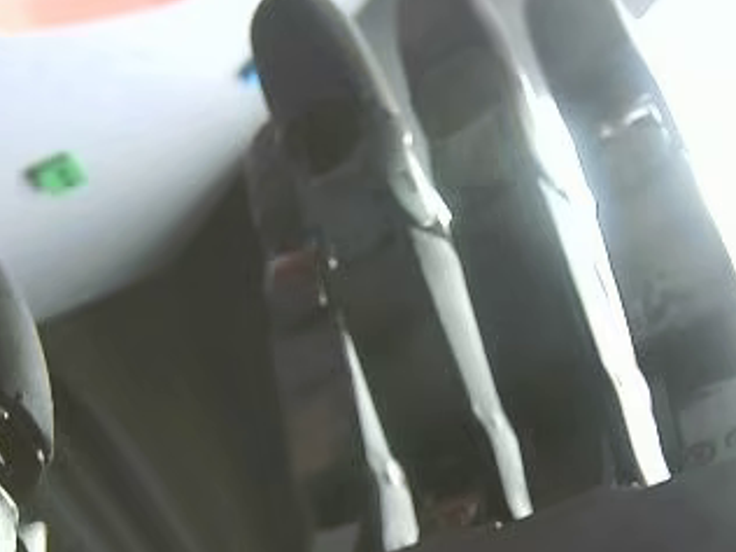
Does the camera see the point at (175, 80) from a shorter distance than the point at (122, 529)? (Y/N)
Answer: Y
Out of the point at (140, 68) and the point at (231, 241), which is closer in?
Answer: The point at (140, 68)
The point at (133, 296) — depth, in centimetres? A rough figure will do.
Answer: 86 centimeters
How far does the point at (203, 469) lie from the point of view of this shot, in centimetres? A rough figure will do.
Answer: 82 centimeters
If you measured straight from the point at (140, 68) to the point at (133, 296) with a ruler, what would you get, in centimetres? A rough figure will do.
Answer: 44 centimeters
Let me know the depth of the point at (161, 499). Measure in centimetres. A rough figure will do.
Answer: 80 centimeters
